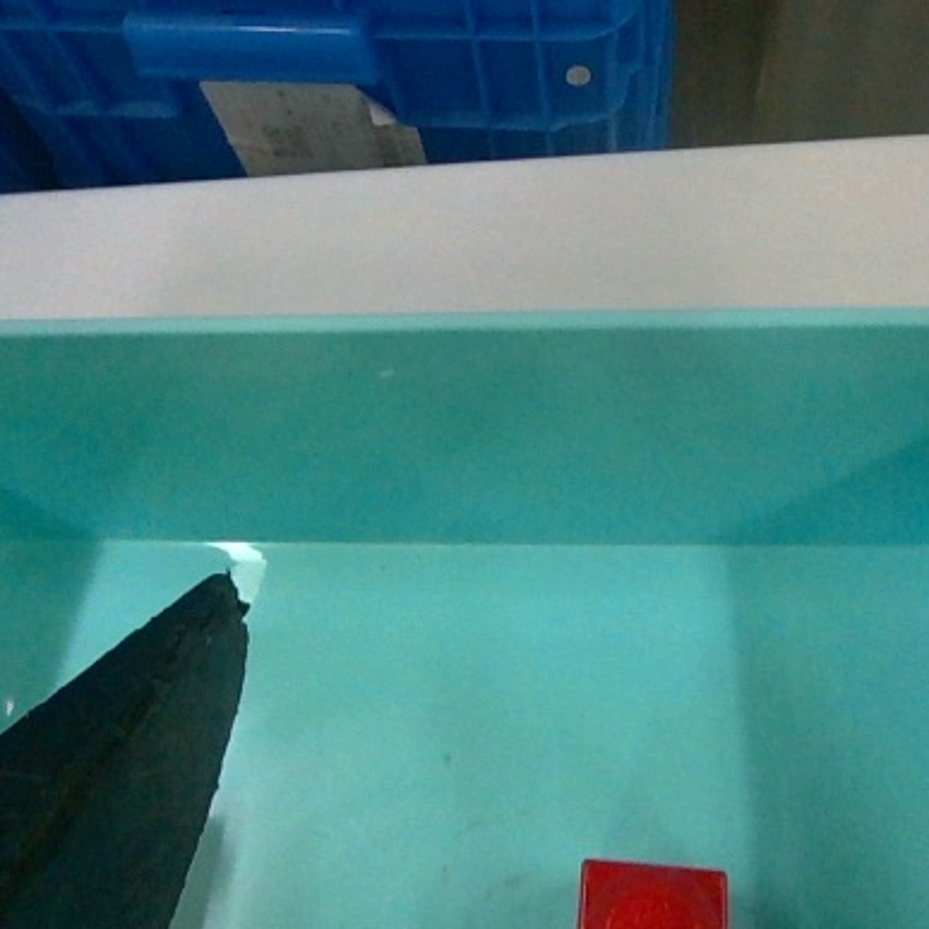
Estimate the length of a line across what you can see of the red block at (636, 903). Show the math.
Physical span: about 2.8 cm
Edges: (579, 903), (728, 903)
Span in pixels = 728 - 579 = 149 px
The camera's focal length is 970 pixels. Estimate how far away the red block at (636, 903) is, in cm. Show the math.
Distance = focal length * physical span / span in pixels = 970 * 2.8 / 149 = 18.2 cm
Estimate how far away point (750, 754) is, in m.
0.242
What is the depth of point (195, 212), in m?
0.373
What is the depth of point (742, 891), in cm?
22.6
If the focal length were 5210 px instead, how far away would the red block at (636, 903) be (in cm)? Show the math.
Distance = focal length * physical span / span in pixels = 5210 * 2.8 / 149 = 97.9 cm
